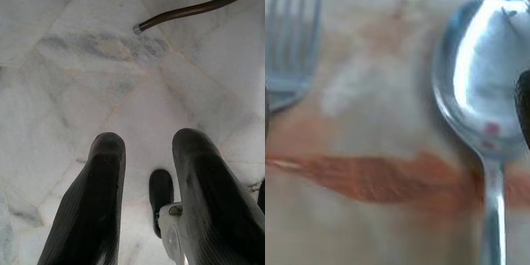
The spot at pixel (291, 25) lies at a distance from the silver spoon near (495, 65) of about 3.4 in.
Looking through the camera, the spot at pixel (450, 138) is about 6.0 in away.
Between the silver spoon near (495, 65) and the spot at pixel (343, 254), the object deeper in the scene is the silver spoon near (495, 65).
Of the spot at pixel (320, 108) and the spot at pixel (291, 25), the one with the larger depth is the spot at pixel (291, 25).
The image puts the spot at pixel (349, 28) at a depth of 7.3 in.
